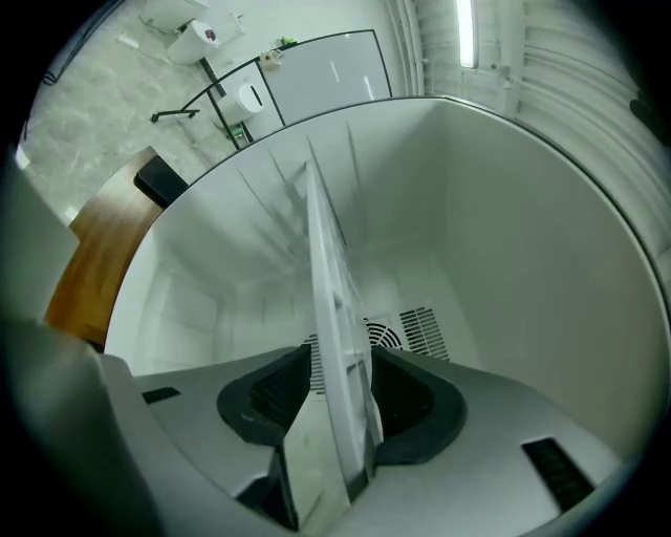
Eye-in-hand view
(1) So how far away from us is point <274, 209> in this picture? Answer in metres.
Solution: 0.183 metres
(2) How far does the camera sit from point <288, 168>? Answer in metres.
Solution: 0.149 metres
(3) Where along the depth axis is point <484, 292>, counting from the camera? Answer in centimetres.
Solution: 13.6 centimetres
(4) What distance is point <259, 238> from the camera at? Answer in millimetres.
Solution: 213 millimetres
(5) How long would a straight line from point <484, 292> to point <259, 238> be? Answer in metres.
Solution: 0.293 metres
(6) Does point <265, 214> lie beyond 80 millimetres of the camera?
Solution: Yes
